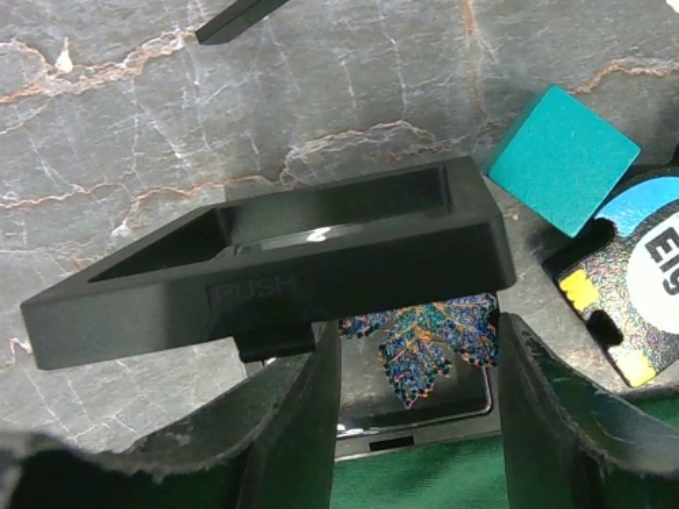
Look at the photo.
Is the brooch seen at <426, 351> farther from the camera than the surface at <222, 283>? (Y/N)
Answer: Y
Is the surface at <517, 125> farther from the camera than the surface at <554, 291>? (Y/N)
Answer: N
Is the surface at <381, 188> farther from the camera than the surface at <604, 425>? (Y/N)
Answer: Y
